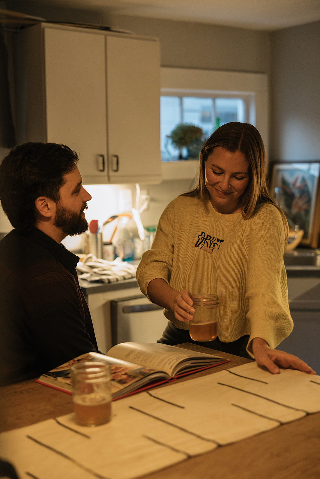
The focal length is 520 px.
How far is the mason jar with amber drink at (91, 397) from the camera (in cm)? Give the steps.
Edges: (90, 361), (93, 425)
Real span ≈ 12.3 cm
Span in pixels = √((93 − 90)² + (425 − 361)²) = 64 px
Distance = focal length × real span / span in pixels = 520 × 12.3 / 64 = 99.9 cm
